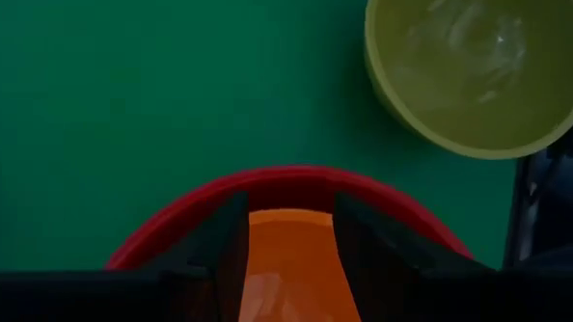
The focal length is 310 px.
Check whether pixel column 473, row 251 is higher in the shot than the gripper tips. no
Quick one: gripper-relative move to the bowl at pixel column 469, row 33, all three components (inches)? right: 7.1, up: 2.4, forward: 8.5
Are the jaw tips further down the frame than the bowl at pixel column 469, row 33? yes
